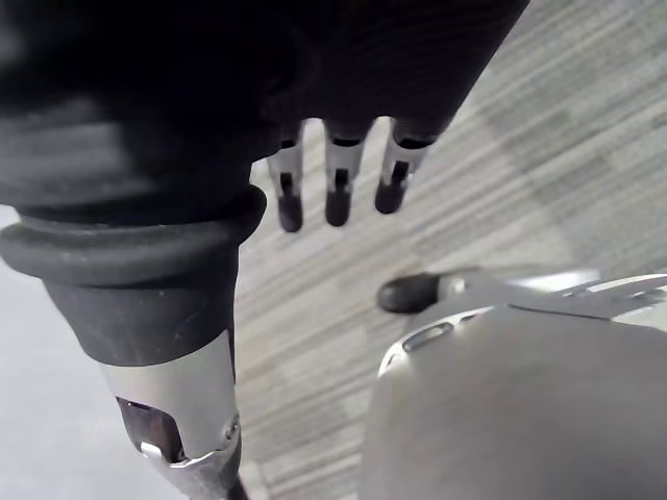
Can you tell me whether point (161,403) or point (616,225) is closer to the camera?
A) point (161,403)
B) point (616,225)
A
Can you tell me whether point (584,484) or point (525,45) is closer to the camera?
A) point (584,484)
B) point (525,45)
A
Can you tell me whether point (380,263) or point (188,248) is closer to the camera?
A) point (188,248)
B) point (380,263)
A
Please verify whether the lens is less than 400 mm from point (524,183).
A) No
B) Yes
A
